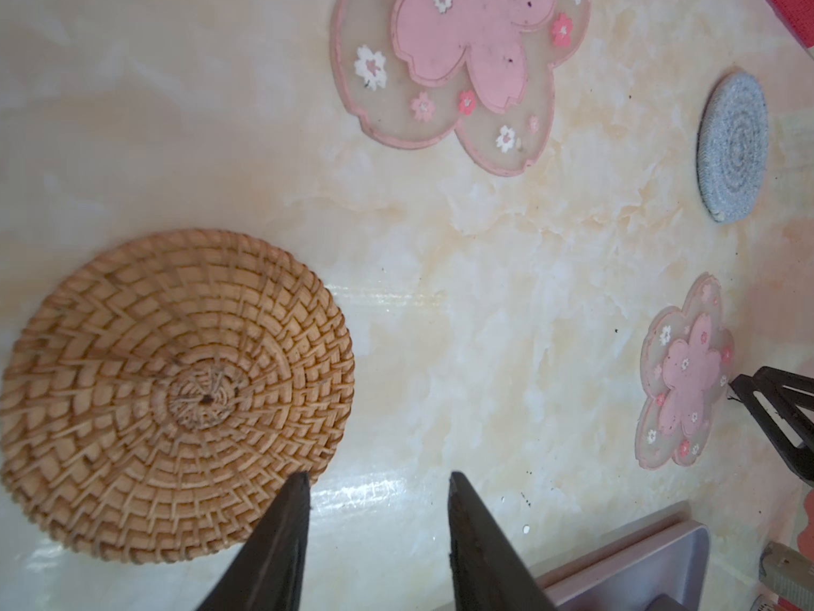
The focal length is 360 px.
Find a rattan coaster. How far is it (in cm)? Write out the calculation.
Location: (175, 395)
Opposite edges: (172, 232), (180, 559)
Size in pixels = sqrt((180 - 172)^2 + (559 - 232)^2) = 327 px
Real size: about 10.4 cm
Distance = focal length * real size / size in pixels = 360 * 10.4 / 327 = 11.4 cm
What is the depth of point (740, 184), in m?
0.287
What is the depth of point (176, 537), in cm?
12.2
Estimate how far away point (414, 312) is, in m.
0.164
